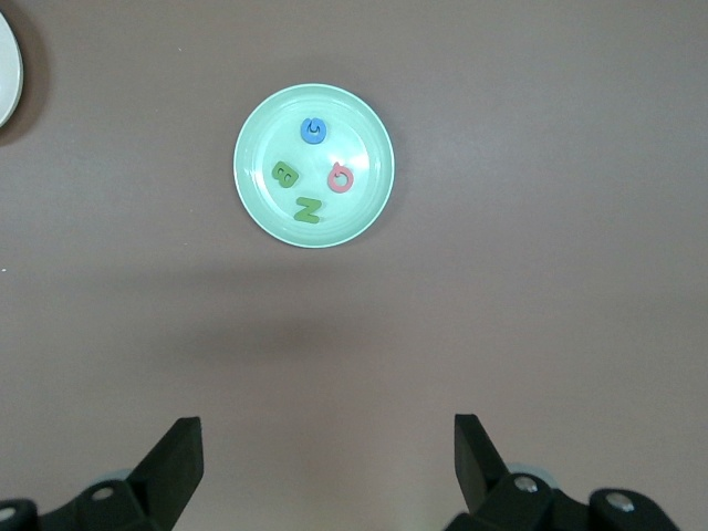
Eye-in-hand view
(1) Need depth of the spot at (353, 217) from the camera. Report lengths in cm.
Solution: Around 54.6 cm
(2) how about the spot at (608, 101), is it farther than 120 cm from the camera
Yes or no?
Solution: No
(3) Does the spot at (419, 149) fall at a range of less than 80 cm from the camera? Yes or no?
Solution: Yes
